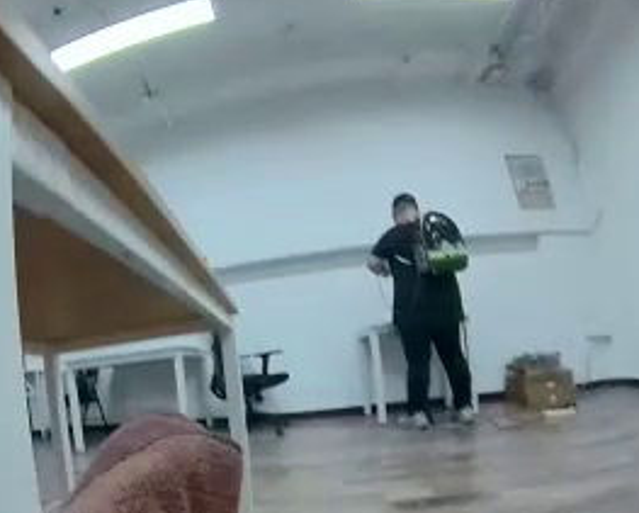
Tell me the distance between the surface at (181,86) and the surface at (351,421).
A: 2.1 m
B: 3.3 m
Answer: B
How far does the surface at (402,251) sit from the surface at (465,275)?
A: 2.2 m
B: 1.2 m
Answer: B
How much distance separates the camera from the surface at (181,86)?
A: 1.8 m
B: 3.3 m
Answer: B
